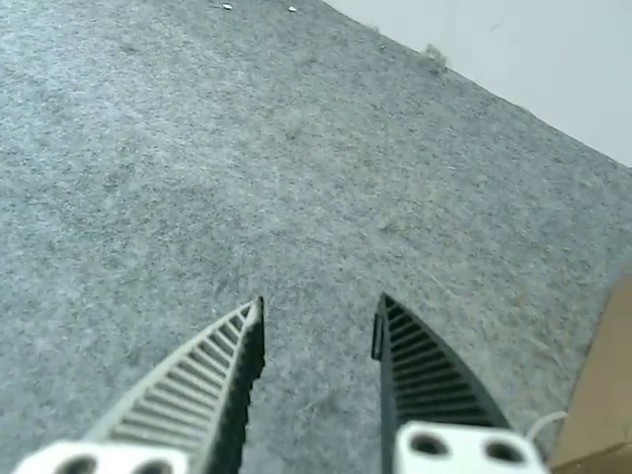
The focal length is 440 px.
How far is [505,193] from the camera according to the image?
0.297 metres

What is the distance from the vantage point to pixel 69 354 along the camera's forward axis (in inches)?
7.19

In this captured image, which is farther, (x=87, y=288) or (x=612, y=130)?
(x=612, y=130)

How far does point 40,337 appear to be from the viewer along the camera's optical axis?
0.184 m

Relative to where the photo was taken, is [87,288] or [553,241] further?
[553,241]

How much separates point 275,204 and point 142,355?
10.6 cm

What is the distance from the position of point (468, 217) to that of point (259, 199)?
0.129 meters

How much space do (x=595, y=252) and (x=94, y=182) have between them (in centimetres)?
29.7

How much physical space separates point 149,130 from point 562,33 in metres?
0.309

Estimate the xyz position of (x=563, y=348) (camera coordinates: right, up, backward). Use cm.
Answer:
(12.9, -5.5, -23.1)

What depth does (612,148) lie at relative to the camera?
0.355 metres

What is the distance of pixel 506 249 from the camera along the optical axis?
0.265 metres

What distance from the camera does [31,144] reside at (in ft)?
0.791

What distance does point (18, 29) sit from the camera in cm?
29.5

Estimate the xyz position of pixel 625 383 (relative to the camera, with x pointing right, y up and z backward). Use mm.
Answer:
(124, -57, -177)

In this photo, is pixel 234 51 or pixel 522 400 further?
pixel 234 51

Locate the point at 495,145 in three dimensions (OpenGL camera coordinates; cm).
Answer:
(13.4, 7.1, -32.9)

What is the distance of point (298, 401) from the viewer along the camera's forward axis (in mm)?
190

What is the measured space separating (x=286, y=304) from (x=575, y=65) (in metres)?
0.301

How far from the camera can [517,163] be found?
32.2 centimetres

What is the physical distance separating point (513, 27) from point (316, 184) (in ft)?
0.733
